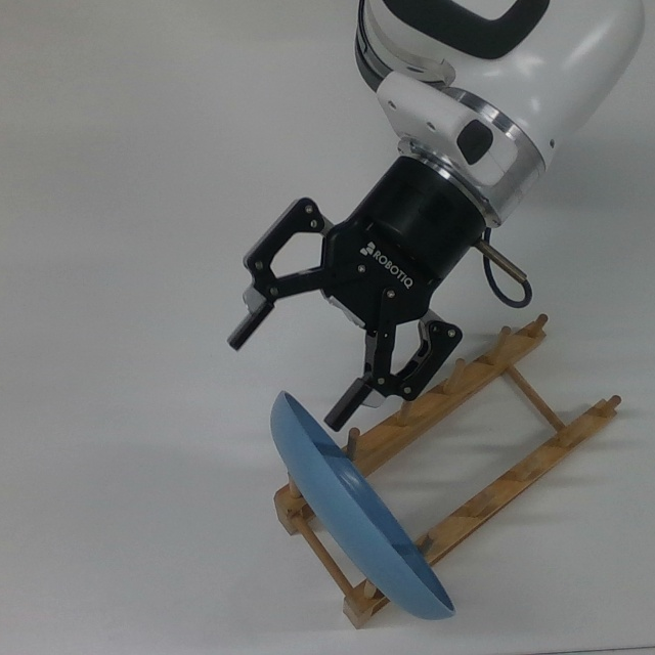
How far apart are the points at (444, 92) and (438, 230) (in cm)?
8.7
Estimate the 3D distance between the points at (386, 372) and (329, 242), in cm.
9.1
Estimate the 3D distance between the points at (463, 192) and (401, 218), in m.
0.05
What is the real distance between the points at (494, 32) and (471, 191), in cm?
9.9
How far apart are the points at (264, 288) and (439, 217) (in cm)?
11.8
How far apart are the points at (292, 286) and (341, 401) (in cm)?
8.5
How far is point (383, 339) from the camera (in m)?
0.58
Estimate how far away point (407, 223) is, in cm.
56.1
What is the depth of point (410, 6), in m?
0.57
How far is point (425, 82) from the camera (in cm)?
53.3
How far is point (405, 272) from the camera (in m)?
0.59
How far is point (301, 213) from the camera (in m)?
0.57
